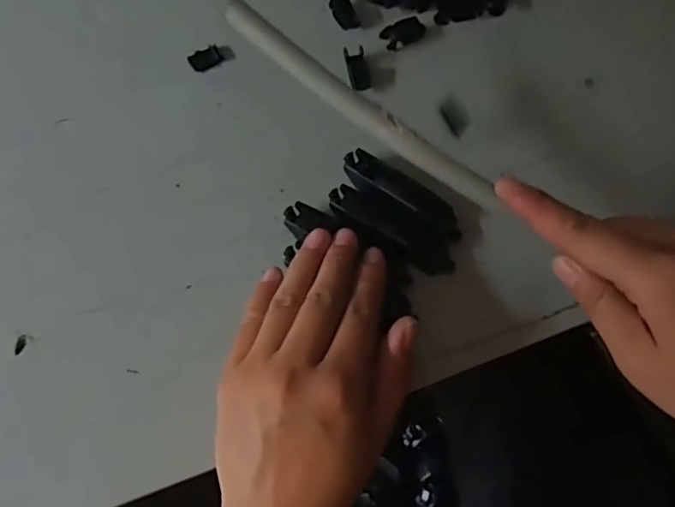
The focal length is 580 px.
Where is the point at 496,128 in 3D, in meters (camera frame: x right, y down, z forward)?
(0.097, -0.077, 0.354)

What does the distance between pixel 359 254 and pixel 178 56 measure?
0.179 metres

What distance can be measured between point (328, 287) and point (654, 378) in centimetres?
14.2

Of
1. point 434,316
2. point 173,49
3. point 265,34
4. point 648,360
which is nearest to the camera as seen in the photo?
point 648,360

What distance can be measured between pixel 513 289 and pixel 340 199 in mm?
107

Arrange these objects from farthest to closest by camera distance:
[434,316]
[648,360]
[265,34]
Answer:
[434,316] → [265,34] → [648,360]

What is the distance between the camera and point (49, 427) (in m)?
0.296

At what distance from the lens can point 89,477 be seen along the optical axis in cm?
29.4

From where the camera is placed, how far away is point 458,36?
37.6 centimetres

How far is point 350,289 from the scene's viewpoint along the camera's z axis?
0.890 ft

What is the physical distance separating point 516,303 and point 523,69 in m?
0.153

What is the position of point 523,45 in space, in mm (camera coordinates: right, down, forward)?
(119, -133, 370)

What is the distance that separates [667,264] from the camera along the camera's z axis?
0.727 ft

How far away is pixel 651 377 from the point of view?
0.777 ft

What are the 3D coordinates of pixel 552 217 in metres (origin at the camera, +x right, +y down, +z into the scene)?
(0.091, -0.015, 0.246)

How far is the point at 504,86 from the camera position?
0.364 meters

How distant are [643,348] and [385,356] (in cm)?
10.6

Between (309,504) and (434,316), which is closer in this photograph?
(309,504)

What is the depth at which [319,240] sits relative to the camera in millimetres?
293

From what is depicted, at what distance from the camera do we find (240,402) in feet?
0.830

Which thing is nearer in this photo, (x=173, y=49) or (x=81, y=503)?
(x=81, y=503)

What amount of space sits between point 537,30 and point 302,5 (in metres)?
0.153

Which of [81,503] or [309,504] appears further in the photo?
[81,503]
